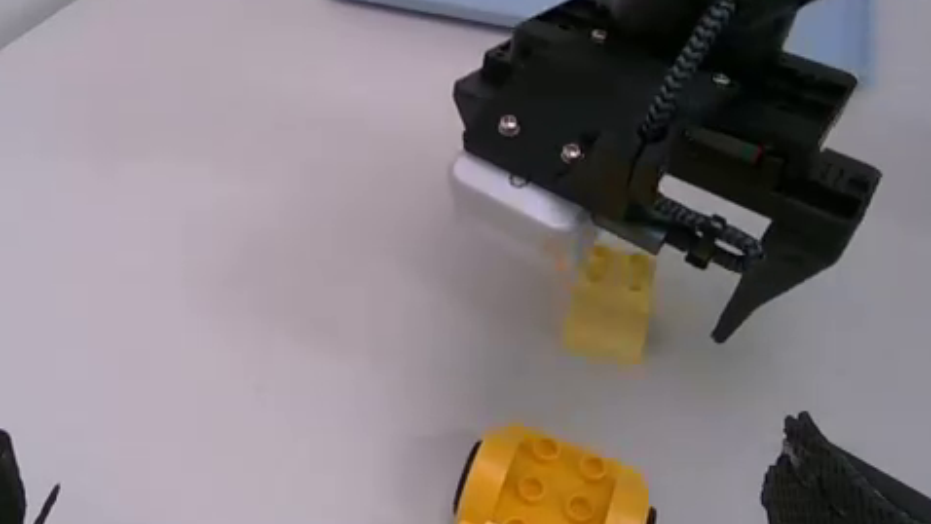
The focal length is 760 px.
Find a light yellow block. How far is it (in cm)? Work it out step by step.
Position in the image: (612, 291)
Edge pixels: (600, 357), (622, 252)
Apparent size = √((622 − 600)² + (357 − 252)²) = 107 px
Physical size ≈ 4.6 cm
Distance from the camera = focal length × physical size / apparent size = 760 × 4.6 / 107 = 32.7 cm
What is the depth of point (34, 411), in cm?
29.9
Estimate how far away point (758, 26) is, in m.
0.22
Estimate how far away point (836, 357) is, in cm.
30.9
